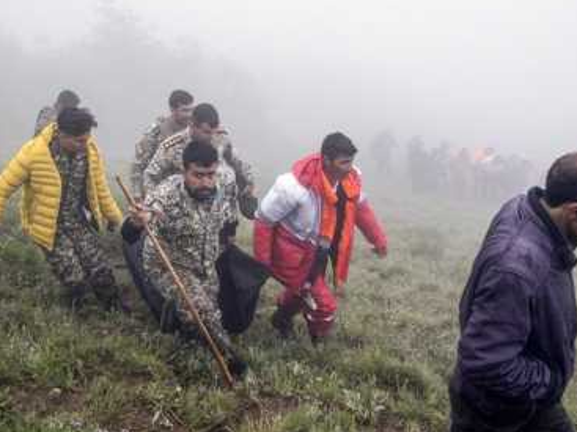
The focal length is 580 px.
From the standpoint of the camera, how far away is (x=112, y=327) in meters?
6.61

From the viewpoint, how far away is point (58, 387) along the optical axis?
16.8ft

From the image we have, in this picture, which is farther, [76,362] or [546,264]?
[76,362]

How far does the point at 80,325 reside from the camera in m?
6.42

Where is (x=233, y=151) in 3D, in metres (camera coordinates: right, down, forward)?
(-0.83, -0.97, 8.72)

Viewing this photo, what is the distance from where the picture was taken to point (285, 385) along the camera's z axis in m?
5.87

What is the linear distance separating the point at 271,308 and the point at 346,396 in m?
2.83

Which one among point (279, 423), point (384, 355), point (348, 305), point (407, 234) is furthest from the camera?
point (407, 234)

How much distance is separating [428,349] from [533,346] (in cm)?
509

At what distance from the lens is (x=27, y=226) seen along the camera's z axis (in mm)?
6816

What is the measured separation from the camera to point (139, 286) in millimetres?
6881

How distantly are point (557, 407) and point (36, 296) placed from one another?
5787mm

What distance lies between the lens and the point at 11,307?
21.4 feet

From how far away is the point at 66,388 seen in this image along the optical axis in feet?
17.0

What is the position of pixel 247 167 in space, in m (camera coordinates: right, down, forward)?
(-0.62, -0.73, 8.74)

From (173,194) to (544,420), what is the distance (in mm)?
4123

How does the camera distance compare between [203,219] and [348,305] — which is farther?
[348,305]

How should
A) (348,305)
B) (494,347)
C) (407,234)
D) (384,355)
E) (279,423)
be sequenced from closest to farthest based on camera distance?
(494,347)
(279,423)
(384,355)
(348,305)
(407,234)

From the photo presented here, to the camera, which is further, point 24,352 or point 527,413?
point 24,352

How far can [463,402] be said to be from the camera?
11.5 feet

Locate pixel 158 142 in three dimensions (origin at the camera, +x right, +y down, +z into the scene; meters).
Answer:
(-2.06, -1.17, 9.11)

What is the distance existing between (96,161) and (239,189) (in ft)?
7.28

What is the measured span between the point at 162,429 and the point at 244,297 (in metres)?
2.15
